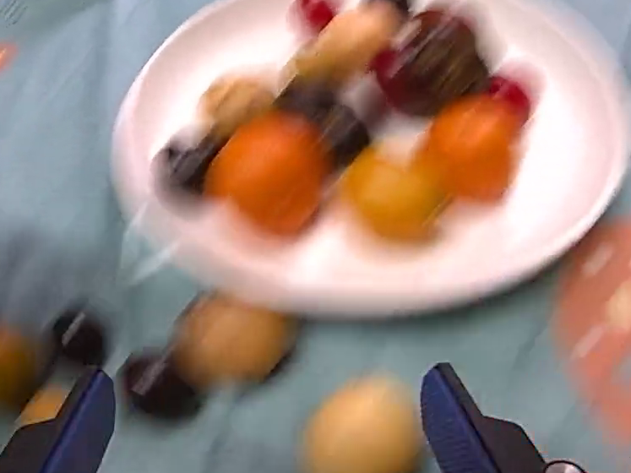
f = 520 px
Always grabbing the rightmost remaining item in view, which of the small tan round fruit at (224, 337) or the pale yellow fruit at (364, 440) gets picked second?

The small tan round fruit

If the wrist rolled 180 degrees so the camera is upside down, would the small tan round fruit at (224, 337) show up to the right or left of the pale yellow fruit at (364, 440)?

Right

